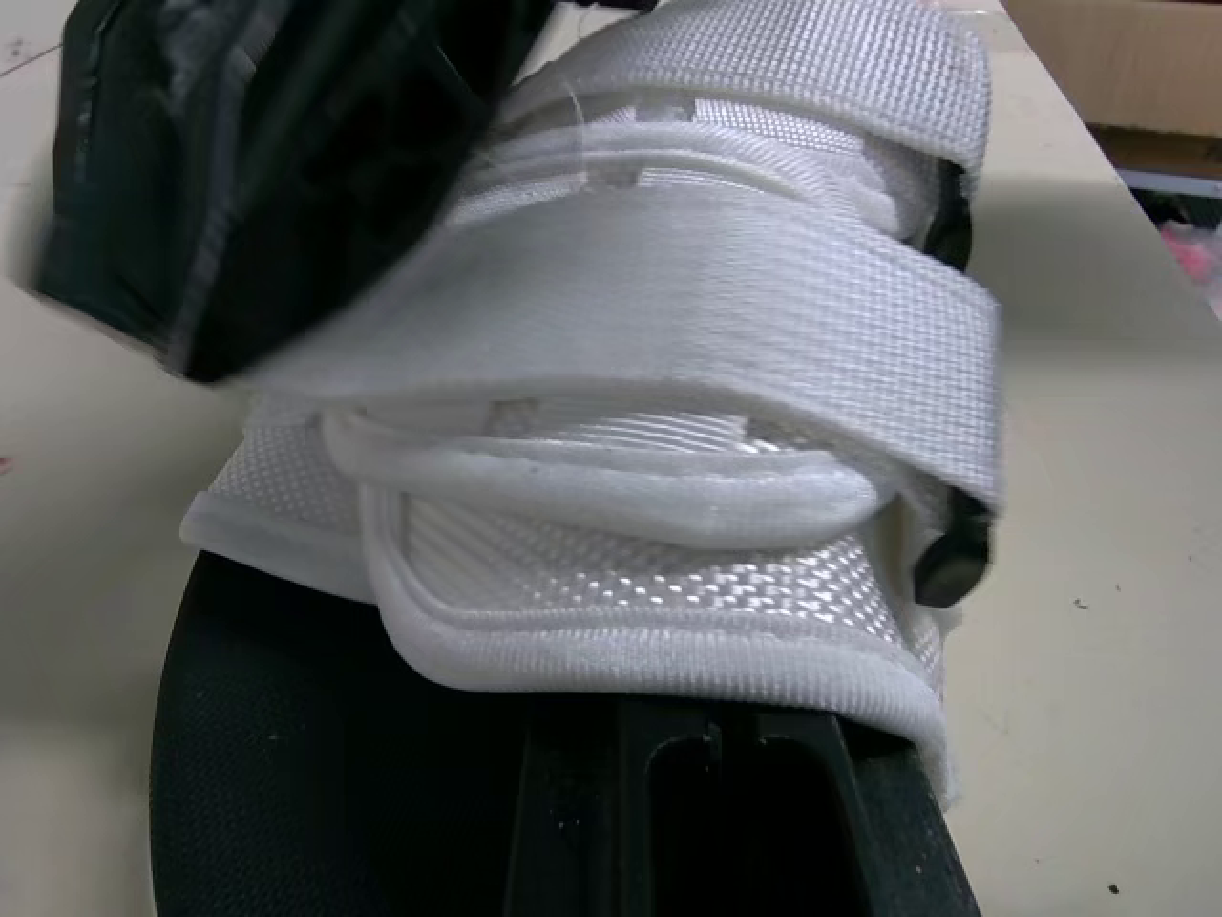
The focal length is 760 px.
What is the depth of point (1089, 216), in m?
0.199
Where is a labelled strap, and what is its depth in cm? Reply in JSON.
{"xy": [892, 67], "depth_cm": 8.8}
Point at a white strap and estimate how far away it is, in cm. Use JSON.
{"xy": [707, 342], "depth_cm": 6.6}
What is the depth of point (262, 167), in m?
0.064
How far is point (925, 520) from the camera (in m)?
0.072
